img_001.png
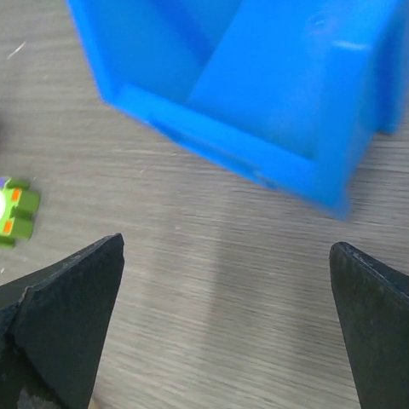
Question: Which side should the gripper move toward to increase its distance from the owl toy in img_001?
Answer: right

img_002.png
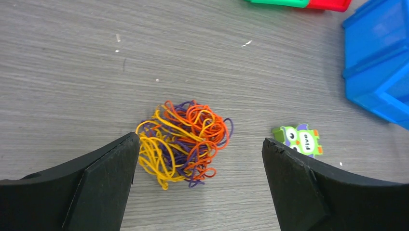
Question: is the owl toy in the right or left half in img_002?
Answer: right

